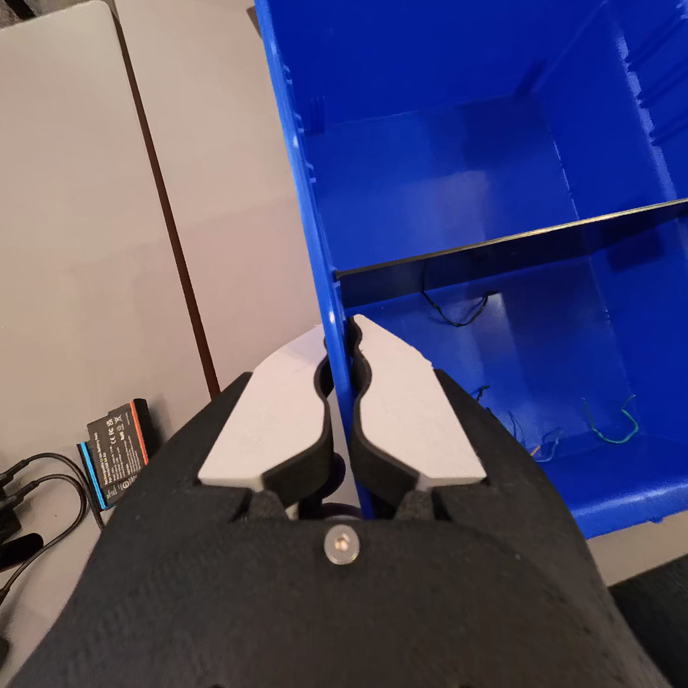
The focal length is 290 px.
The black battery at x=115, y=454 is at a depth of 22 centimeters.
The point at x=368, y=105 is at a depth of 20 centimeters.
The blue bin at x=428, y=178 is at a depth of 20 centimeters.
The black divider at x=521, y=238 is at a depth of 14 centimeters.
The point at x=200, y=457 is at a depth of 7 centimeters.
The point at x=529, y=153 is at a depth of 21 centimeters.
